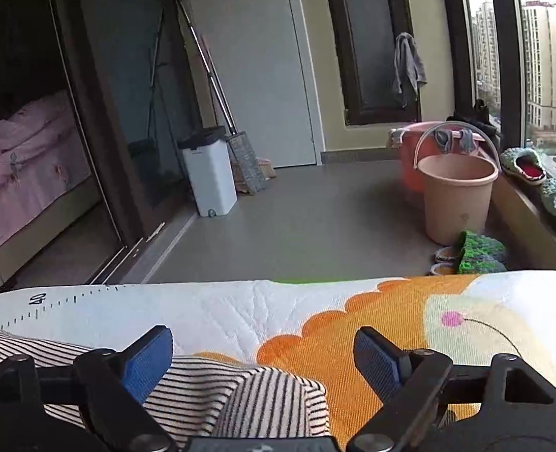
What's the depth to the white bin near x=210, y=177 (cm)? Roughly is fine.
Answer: 170 centimeters
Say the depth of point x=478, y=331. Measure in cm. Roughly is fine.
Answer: 24 centimeters
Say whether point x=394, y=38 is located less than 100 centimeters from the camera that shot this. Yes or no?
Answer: no
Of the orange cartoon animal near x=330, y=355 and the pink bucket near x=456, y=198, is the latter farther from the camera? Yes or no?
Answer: yes
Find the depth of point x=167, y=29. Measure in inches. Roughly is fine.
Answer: 74 inches
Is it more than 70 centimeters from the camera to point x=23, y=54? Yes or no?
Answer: yes
